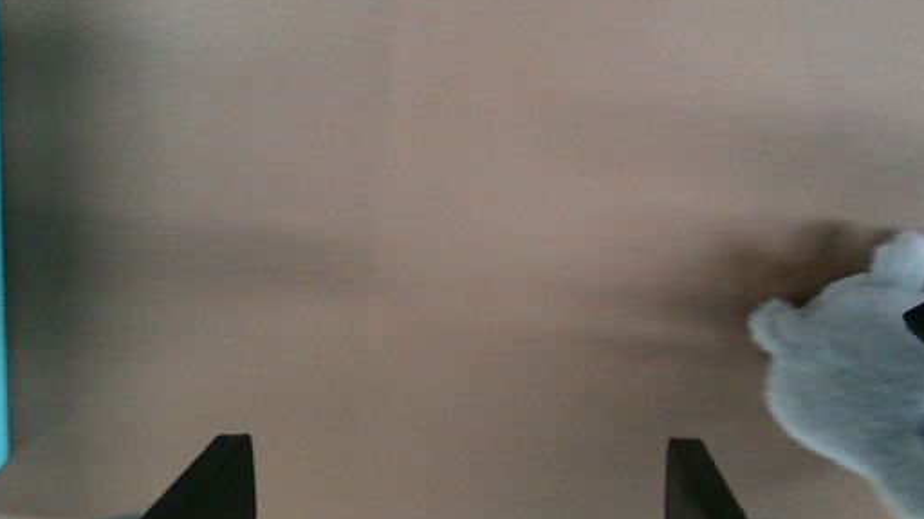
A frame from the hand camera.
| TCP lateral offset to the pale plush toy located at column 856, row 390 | right 15.8 centimeters |
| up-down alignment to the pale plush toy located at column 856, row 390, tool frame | down 2.3 centimeters |
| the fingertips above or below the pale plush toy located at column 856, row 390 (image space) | below |
